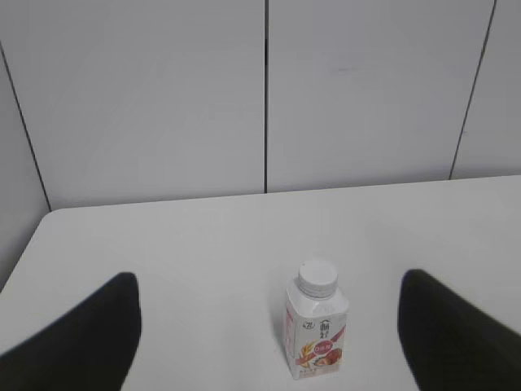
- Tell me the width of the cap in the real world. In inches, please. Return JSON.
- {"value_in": 1.4}
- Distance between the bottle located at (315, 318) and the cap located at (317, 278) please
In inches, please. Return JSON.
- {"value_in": 1.3}
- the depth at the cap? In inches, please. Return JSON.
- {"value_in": 14.0}
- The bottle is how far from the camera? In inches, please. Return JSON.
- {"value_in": 14.0}
